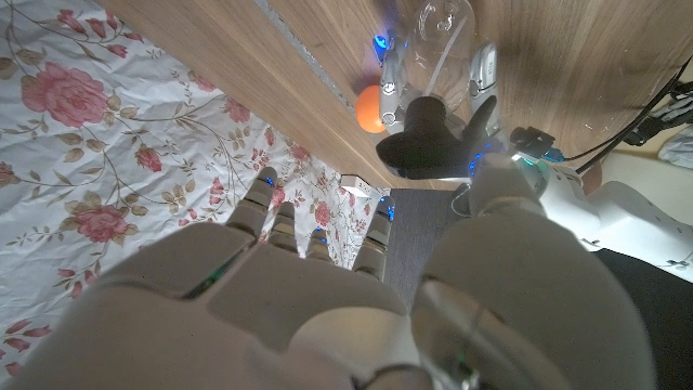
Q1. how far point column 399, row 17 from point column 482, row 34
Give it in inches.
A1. roughly 4.1in

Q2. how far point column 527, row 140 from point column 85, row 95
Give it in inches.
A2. roughly 24.2in

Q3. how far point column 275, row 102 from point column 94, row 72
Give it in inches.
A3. roughly 11.1in

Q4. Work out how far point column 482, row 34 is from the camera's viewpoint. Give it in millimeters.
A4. It's about 301mm away.

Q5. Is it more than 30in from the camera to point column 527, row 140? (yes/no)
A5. no

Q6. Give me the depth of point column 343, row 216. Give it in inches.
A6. Roughly 37.2in from the viewpoint.

